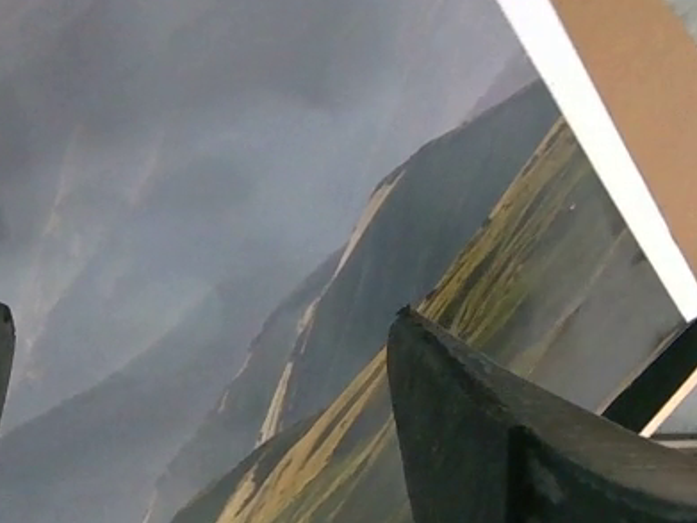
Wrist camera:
Q: Can you tell me whether the spot at <480, 29> or the spot at <671, 95> is closer to the camera?
A: the spot at <480, 29>
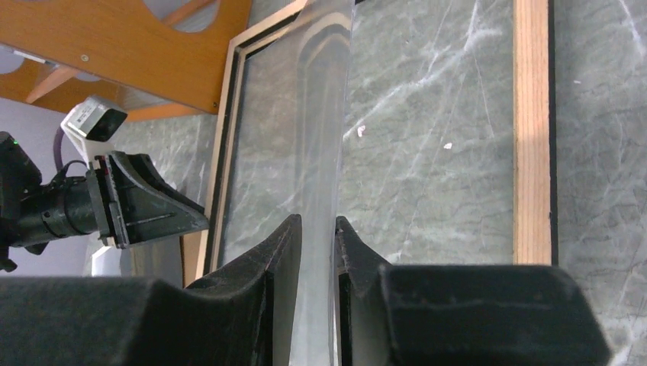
Q: Can you tell me whether the spot at <288, 192> or the spot at <539, 196> is closer to the camera?
A: the spot at <539, 196>
